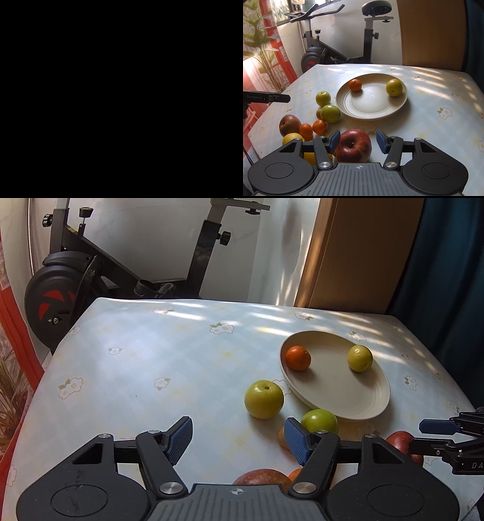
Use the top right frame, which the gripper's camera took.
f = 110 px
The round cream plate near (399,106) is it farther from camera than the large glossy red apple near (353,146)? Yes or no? yes
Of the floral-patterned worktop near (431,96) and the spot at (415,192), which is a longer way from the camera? the floral-patterned worktop near (431,96)
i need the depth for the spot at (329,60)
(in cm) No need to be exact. 99 centimetres
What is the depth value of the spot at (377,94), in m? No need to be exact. 0.32 metres
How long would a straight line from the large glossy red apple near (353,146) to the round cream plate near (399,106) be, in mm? 147 millimetres
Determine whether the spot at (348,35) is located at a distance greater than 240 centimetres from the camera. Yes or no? no
